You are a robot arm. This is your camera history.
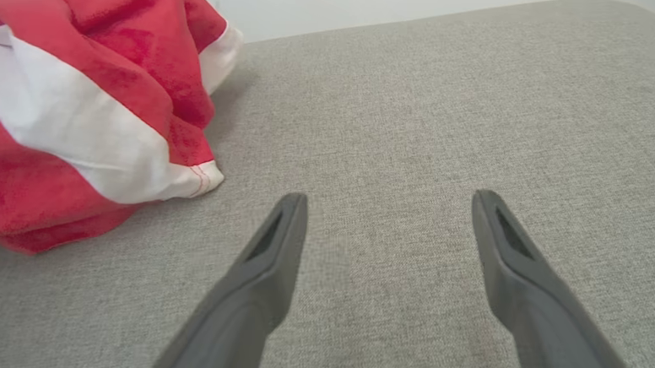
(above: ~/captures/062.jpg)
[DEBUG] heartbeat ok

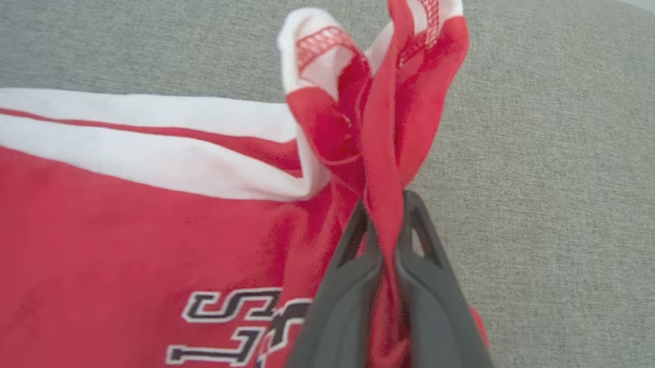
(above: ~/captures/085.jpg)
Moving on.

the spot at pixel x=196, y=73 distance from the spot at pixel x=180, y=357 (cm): 11.6
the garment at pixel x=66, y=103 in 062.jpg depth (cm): 18.5
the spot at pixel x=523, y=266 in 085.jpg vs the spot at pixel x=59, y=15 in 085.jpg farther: spot at pixel x=59, y=15 in 085.jpg
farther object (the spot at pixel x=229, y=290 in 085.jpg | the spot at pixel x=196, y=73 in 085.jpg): spot at pixel x=196, y=73 in 085.jpg
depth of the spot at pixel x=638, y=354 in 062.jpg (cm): 12.6
